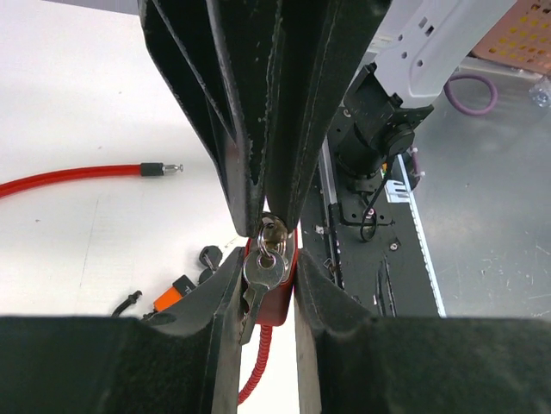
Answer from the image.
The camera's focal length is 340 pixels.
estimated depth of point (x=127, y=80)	46.4 cm
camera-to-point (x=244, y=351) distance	34.1 cm
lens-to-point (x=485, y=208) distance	50.1 cm
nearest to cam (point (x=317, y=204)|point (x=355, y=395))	point (x=355, y=395)
